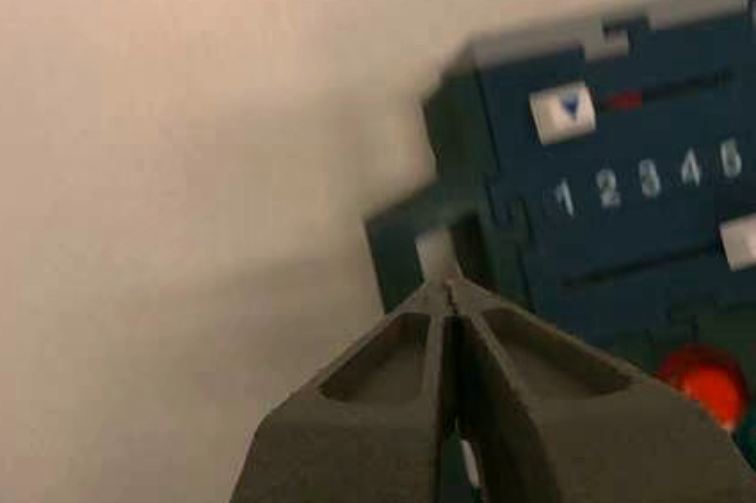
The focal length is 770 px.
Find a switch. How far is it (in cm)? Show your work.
Position in the image: (559, 105)
Endpoints: (535, 120), (593, 105)
Size in pixels = √((593 − 535)² + (120 − 105)²) = 60 px
Real size ≈ 1.9 cm
Distance = focal length × real size ÷ size in pixels = 770 × 1.9 ÷ 60 = 24.4 cm
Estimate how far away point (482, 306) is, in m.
0.123
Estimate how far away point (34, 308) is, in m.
0.332
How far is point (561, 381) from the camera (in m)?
0.094
